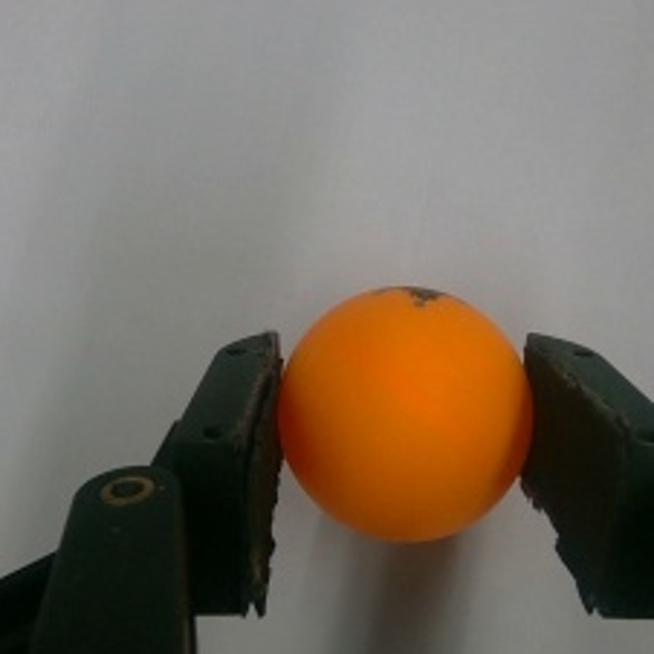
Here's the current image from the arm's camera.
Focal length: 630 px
<question>For my depth test, please say which of the orange ball and the white table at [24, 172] is the farther object.</question>
<answer>The white table</answer>
<question>Wider than 3 inches? I mean the orange ball.</question>
<answer>No</answer>
<question>The orange ball at [403, 415] to the white table, how far? A rough figure will do.</question>
<answer>6 inches</answer>
